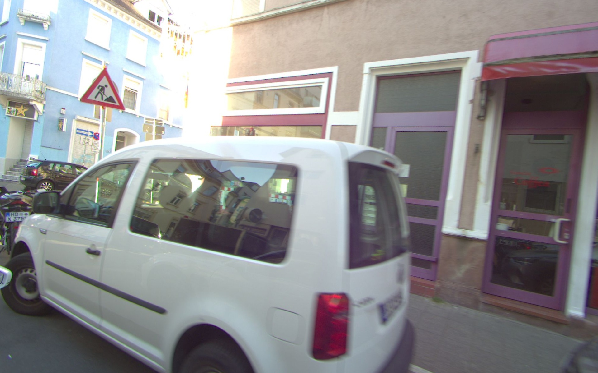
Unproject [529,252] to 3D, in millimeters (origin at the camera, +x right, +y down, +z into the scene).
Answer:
(4621, 1112, 6190)

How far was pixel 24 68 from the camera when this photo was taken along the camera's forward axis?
660 inches

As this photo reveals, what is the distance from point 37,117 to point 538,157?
21895 mm

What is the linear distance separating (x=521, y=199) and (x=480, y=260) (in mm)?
4817

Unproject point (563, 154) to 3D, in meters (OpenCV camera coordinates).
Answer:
(6.59, -0.99, 7.69)

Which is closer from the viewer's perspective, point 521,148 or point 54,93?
point 521,148

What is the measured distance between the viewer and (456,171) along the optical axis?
481 centimetres

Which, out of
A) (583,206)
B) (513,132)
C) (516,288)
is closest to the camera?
(583,206)

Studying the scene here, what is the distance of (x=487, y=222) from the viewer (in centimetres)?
450

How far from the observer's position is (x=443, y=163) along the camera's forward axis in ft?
16.4

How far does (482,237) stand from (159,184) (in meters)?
4.37

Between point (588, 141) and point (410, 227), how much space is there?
11.9 feet

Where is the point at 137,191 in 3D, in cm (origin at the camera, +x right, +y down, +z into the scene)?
(-117, -2, 220)

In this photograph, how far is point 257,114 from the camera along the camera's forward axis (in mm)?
6877

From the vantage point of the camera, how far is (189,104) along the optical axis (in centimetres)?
802

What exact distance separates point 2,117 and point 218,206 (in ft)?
68.7

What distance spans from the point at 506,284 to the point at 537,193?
3.44 metres

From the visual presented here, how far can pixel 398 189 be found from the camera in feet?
7.13

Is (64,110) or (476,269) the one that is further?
(64,110)

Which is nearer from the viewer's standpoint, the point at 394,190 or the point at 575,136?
the point at 394,190

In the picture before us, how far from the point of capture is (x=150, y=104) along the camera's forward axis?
21.4 m

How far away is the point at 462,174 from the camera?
4.72m

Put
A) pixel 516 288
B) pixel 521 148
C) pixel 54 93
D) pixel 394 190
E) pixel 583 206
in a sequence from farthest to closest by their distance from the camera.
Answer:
pixel 54 93, pixel 521 148, pixel 516 288, pixel 583 206, pixel 394 190
